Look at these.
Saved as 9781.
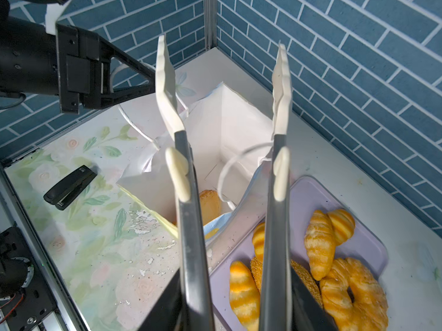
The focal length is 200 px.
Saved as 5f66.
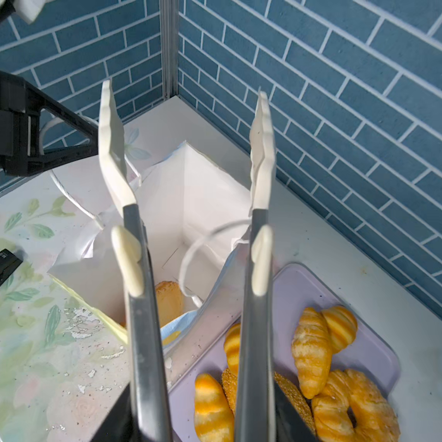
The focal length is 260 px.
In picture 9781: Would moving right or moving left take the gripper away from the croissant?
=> left
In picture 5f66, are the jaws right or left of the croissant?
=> left
